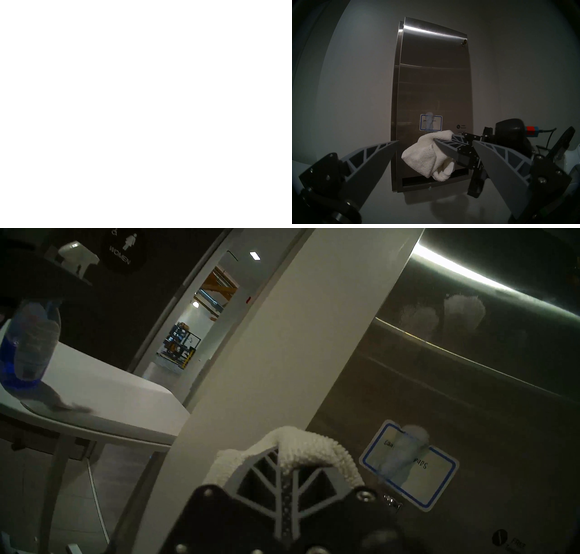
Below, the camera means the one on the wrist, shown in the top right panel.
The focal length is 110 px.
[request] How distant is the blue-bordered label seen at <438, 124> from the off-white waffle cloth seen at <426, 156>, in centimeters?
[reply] Best guess: 20.1 centimeters.
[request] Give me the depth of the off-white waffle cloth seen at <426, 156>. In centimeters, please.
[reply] It's about 21.5 centimeters away.
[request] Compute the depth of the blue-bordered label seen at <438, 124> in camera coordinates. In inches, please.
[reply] Close to 16.1 inches.
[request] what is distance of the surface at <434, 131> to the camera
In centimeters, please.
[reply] 40.1 centimeters from the camera.
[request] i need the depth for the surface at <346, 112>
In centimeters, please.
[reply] I'd estimate 35.4 centimeters.
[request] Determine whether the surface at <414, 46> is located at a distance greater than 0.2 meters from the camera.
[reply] Yes.
